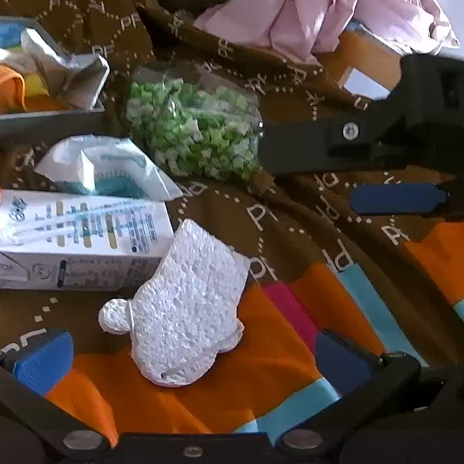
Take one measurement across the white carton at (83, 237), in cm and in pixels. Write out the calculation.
True size: about 6.1 cm
Endpoints: (81, 289), (85, 195)
Size in the image = sqrt((85 - 81)^2 + (289 - 195)^2) = 94 px
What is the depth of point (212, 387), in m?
0.192
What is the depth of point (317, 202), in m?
0.341
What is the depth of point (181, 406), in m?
0.179
